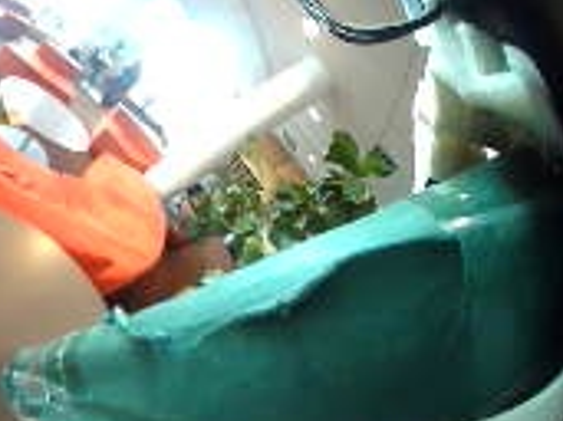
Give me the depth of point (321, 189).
~1.84 m

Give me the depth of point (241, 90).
~5.53 m

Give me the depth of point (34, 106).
~1.23 m

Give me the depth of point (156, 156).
~3.40 m

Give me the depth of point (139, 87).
~4.60 m

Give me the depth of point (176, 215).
~3.72 m

